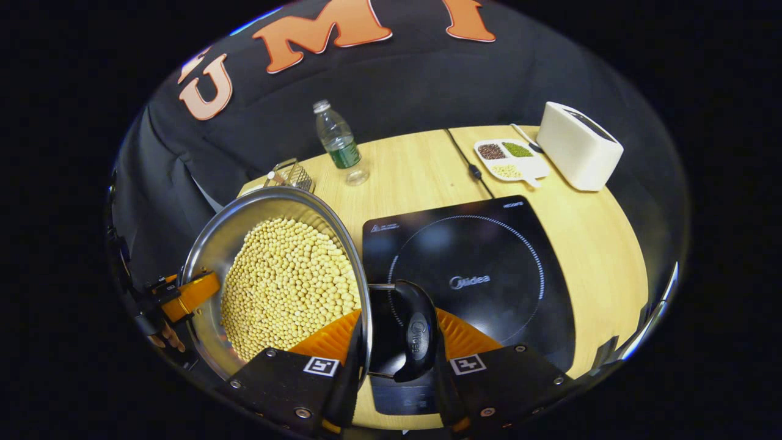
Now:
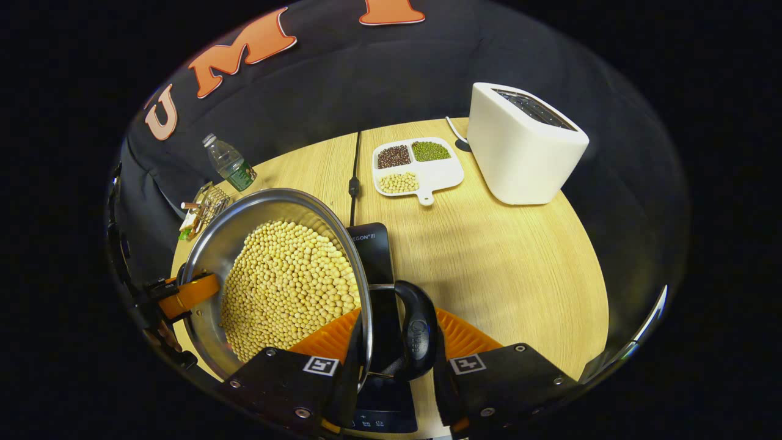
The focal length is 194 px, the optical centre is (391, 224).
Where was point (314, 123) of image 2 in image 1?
[397, 117]
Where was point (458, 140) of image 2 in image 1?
[530, 144]
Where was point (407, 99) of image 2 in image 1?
[480, 106]
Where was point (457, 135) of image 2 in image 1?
[528, 139]
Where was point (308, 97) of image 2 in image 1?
[396, 92]
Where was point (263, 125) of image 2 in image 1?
[342, 113]
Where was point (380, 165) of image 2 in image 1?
[484, 157]
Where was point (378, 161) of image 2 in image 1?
[481, 154]
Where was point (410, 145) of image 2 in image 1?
[501, 144]
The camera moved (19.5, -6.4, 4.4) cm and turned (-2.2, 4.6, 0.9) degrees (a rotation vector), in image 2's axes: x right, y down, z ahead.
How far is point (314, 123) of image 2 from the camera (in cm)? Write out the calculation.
Same point in image 1: (397, 117)
Lens distortion: too large to triangulate
Estimated depth ≈ 46.8 cm
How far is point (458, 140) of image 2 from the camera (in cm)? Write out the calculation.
Same point in image 1: (530, 144)
Lens distortion: too large to triangulate
Estimated depth ≈ 35.1 cm
